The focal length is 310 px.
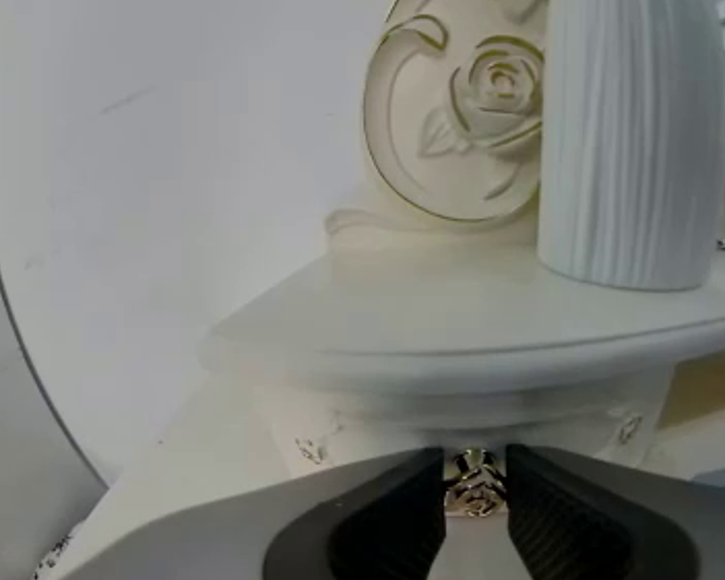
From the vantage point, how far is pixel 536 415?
8.8 centimetres

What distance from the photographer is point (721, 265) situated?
9.8 cm

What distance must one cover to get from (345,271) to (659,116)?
14.9 centimetres

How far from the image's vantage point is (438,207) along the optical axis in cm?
18.8

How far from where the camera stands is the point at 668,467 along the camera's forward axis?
0.088 metres

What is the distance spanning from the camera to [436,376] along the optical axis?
0.094 m

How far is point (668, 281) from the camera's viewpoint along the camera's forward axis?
82 millimetres

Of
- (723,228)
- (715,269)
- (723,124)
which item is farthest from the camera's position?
(723,228)

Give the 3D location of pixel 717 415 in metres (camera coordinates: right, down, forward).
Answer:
(0.199, 0.077, 0.094)

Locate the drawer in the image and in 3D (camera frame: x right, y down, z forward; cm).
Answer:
[389,420], at (0.7, 4.4, 10.1)

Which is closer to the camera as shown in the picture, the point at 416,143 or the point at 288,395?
the point at 288,395

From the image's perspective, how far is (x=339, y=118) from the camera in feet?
0.626

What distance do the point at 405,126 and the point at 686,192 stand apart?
0.154m

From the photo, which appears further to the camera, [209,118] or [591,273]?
[209,118]

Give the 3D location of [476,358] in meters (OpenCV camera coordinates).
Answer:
(0.033, 0.021, 0.087)

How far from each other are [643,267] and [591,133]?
0.057m

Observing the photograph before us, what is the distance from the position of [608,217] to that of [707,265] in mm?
56

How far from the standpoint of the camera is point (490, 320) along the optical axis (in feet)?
0.324
